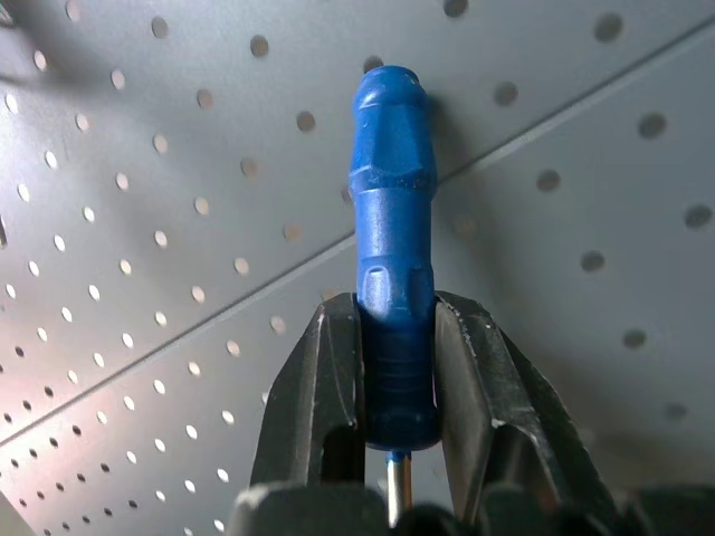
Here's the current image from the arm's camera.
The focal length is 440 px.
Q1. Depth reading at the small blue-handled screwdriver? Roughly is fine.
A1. 4 inches

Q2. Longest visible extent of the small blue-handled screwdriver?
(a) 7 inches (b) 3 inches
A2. b

